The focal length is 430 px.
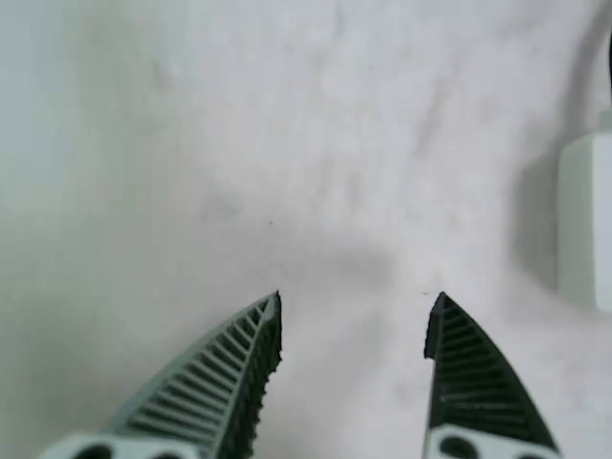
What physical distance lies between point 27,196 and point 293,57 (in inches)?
3.89

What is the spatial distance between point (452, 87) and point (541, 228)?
0.156ft

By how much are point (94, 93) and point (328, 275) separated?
0.308 ft

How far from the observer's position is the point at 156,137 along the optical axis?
13.7cm

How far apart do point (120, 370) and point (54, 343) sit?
0.083 feet

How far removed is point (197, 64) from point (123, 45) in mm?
25

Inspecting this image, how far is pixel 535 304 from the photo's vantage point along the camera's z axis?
12.7 cm

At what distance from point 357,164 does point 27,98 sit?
0.357 ft

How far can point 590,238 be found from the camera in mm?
119

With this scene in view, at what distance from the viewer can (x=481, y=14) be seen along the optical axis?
0.397 ft

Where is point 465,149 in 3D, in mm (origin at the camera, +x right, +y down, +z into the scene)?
(49, -21, 125)

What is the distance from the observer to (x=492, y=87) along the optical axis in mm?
123

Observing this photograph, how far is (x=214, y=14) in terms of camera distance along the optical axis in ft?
0.430

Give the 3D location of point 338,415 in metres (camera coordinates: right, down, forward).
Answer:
(0.014, 0.062, 0.141)

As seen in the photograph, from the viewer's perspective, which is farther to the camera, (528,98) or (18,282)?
(18,282)

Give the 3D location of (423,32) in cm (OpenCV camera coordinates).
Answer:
(3.6, -5.4, 12.3)

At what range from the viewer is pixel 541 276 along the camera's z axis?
12.6 centimetres

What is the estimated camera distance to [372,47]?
126 mm

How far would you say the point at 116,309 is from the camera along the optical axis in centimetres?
14.5
